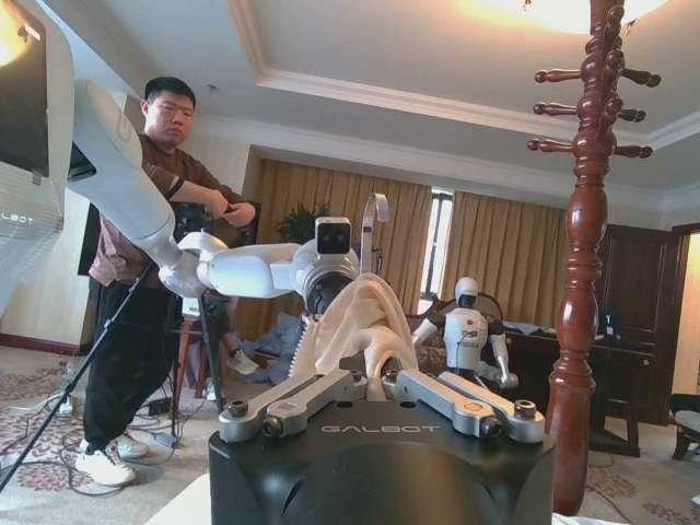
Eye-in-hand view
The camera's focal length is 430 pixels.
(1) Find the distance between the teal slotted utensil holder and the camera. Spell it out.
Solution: Not visible.
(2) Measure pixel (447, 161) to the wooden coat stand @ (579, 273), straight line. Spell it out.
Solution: Three hundred eighty-nine centimetres.
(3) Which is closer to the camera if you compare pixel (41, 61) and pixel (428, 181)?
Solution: Pixel (41, 61).
